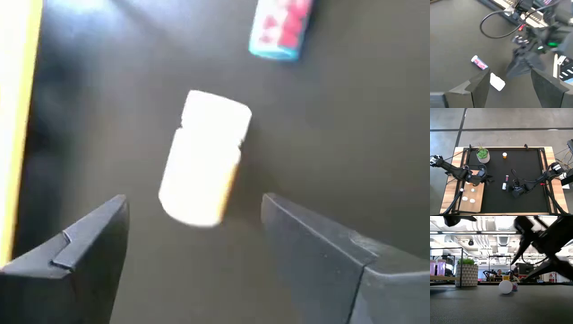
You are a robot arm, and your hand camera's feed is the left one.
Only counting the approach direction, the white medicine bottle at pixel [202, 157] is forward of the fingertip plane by 1.5 inches.
